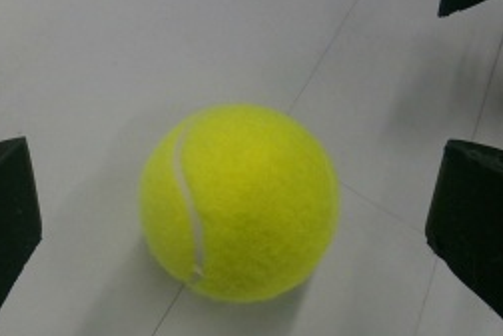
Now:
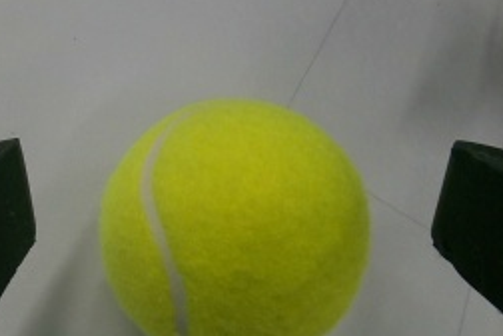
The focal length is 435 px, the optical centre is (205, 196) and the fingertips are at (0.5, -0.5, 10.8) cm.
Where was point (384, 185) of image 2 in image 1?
[363, 182]
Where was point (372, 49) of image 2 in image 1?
[356, 75]
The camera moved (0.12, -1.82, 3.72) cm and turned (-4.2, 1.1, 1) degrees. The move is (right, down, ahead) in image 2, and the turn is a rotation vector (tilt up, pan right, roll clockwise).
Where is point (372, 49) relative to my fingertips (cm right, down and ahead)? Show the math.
Match in image 1: (356, 75)
Lens distortion: small
Corrected for the turn = (356, 75) rotated by (4.2, -1.1, -1) degrees = (348, 38)
Parallax in x = 348 - 372 = -24 px
Pixels from centre = 348 - 205 = 143 px
Depth = (focal length · move right - pixels from centre · move ahead) / parallax = (435 · 0.12 - 143 · 3.72) / (-24) = (52.2 - 531.96) / (-24) = -479.76 / (-24) = 20.0 cm
Right of the camera = (x - centre x) · depth / focal length = (372 - 205) · 20.0 / 435 = 7.7 cm
Down from the camera = (y - centre y) · depth / focal length = (49 - 196) · 20.0 / 435 = -6.8 cm
Offset = (right, down, depth) - fingertips = (7.7, -6.8, 20.0) - (0.5, -0.5, 10.8) = (7.2, -6.3, 9.2) cm
Between the fingers? no
